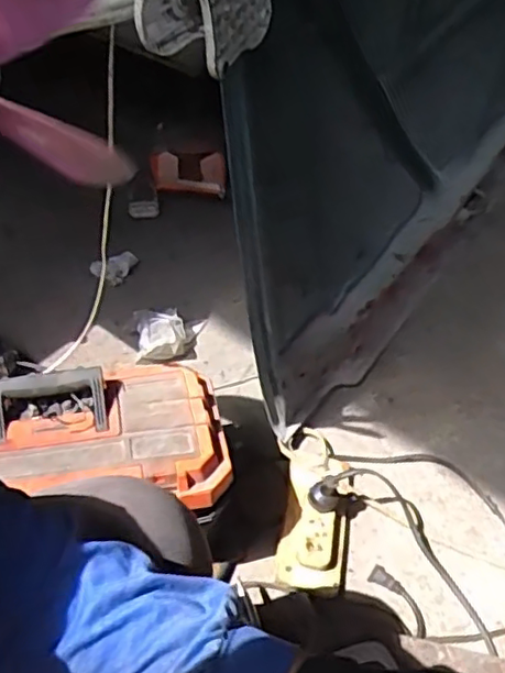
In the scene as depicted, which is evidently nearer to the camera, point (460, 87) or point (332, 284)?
point (332, 284)

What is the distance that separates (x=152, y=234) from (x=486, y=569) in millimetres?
804

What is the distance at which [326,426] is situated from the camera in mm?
1049

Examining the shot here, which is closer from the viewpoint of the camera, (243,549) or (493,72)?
(243,549)

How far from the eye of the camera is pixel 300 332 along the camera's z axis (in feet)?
3.20

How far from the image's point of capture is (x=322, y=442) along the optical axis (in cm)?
102.3

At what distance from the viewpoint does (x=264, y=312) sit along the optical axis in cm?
84.9

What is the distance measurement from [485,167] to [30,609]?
1.23 m

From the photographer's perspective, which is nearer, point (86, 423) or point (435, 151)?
point (86, 423)

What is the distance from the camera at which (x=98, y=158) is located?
21.23 inches

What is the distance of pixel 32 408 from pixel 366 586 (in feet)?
1.58

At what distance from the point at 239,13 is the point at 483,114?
3.015 ft

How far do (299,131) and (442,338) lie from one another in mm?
567

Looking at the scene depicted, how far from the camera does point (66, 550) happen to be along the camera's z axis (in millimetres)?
348

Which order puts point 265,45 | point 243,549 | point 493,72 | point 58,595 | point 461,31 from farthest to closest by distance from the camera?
point 493,72
point 461,31
point 243,549
point 265,45
point 58,595

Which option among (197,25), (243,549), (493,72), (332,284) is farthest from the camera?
(493,72)

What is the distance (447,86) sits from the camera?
1169 millimetres

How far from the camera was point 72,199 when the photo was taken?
1.12 meters

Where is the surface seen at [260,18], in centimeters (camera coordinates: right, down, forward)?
(0.5, -27.6, 61.9)

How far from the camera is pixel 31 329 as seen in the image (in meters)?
1.33

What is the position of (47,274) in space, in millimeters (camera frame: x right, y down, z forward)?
(-383, -114, 1260)

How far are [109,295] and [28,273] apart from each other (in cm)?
17.0

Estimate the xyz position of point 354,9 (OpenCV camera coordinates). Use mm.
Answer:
(116, -378, 834)
